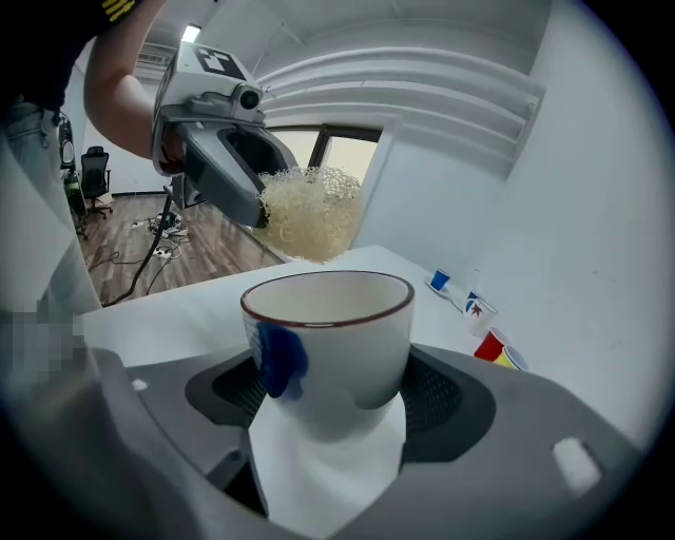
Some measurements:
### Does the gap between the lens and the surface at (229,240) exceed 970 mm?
yes

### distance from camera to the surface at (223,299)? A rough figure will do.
~222 mm

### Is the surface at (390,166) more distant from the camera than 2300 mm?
no

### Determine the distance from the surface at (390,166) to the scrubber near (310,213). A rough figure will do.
~1454 mm

